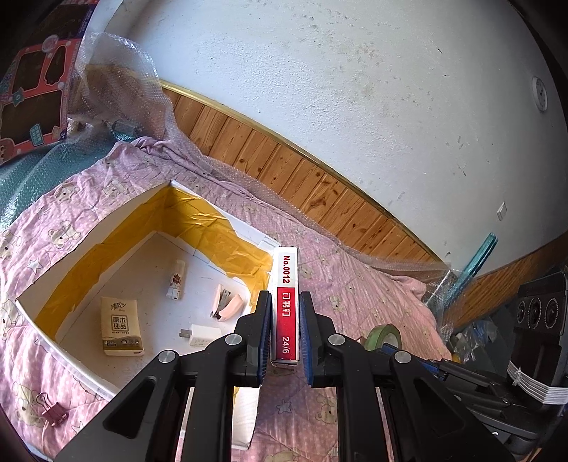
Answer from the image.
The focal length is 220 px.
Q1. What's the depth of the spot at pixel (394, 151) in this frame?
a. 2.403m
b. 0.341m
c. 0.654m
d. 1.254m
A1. c. 0.654m

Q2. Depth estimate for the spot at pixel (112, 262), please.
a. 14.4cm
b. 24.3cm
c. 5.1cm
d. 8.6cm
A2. b. 24.3cm

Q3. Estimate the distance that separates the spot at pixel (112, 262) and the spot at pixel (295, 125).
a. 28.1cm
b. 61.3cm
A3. b. 61.3cm

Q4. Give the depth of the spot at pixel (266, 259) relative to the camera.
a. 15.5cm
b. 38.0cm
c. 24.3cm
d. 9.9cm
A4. b. 38.0cm

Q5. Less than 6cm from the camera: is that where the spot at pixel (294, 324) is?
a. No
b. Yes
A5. a. No

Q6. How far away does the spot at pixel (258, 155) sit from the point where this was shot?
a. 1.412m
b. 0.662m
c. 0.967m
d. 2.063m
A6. b. 0.662m

